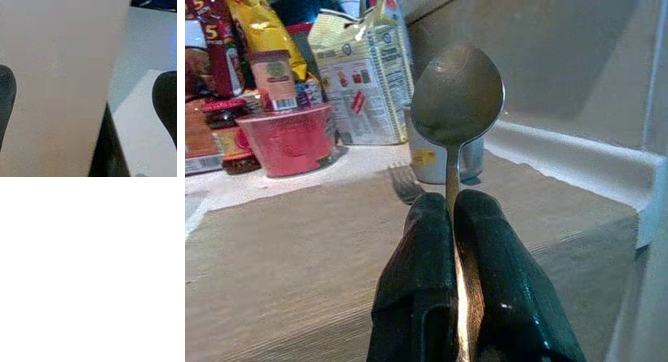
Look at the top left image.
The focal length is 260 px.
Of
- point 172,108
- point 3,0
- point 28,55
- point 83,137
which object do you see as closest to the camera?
point 172,108

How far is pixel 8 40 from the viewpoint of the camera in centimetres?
17.7

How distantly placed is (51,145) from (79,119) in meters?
0.037

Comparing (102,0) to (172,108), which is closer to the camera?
(172,108)

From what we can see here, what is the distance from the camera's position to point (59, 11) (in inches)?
6.62

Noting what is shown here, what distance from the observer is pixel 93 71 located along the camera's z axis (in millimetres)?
193

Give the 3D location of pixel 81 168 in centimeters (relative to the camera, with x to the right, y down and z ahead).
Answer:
(-0.7, 7.2, 24.4)

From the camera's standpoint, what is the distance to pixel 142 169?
19.8cm

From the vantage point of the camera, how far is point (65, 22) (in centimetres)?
17.2

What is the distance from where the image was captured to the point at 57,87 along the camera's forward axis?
0.650 feet

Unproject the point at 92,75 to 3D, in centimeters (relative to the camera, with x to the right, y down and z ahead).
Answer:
(0.3, -1.0, 19.4)

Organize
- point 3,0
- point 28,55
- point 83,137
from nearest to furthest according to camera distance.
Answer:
point 3,0, point 28,55, point 83,137

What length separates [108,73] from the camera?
0.637ft

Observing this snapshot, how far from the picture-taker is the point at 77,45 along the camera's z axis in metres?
0.181

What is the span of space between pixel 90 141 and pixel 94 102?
4.0 centimetres

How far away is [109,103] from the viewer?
0.262 m

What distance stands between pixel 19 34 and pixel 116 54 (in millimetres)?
70

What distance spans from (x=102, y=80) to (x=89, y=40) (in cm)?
3.4

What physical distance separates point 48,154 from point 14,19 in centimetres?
12.4

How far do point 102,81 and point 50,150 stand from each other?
3.16 inches

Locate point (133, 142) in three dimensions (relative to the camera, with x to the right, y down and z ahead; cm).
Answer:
(3.6, 4.3, 22.1)

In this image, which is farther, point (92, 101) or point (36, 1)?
point (92, 101)

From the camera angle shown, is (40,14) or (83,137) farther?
(83,137)
